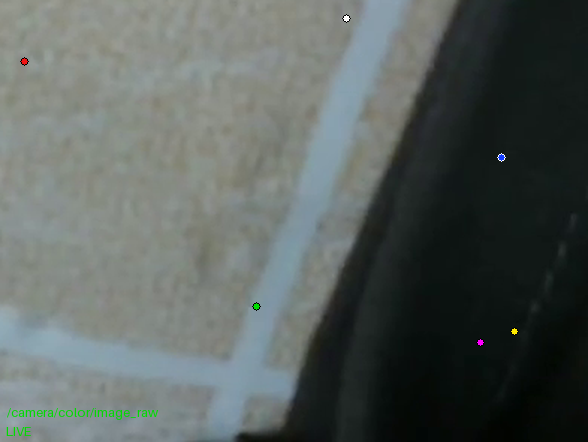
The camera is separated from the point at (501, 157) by 0.10m.
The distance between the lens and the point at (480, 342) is 0.11m.
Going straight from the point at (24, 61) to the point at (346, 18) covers 0.02m.
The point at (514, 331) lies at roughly 0.11m from the camera.
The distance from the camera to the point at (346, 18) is 0.10m.
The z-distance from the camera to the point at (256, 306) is 0.11m.
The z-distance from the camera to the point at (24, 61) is 0.09m.
